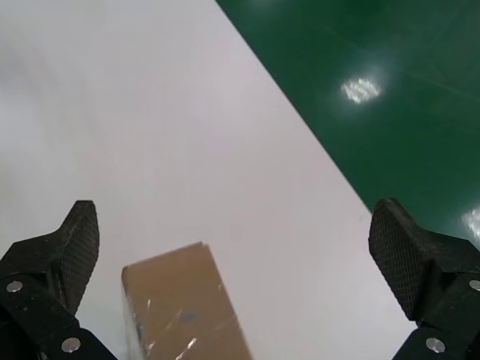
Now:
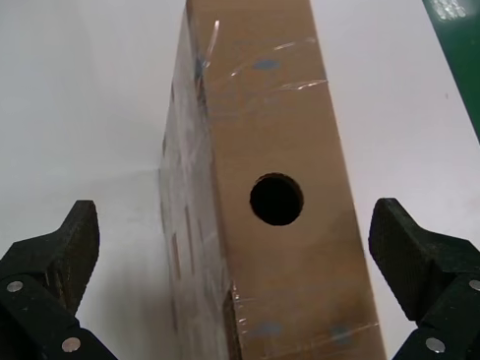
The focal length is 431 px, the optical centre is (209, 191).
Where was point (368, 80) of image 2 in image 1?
[297, 233]
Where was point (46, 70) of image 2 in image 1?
hidden
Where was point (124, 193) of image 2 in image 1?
out of view
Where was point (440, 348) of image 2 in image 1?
on the gripper
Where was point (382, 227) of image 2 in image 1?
on the gripper
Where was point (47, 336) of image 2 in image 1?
on the gripper
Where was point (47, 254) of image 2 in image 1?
on the gripper
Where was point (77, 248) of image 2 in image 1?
on the gripper
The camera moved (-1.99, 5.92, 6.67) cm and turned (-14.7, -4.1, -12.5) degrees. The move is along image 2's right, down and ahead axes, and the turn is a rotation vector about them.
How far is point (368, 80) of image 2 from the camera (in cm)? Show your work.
Match in image 1: (297, 233)
Lens distortion: small
With the camera's turn undone = (297, 233) rotated by (14.7, 4.1, 12.5) degrees = (331, 144)
Parallax in y = 144 − 80 = 64 px
Pixels from centre = 144 − 191 = -47 px
Depth = (focal length × move down − pixels from centre × move ahead) / parallax = (431 × 5.92 − (-47) × 6.67) / 64 = (2551.52 − (-313.49)) / 64 = 2865.01 / 64 = 44.8 cm
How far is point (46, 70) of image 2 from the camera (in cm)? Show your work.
Match in image 1: hidden, so can't triangulate
Depth ≈ 40.6 cm
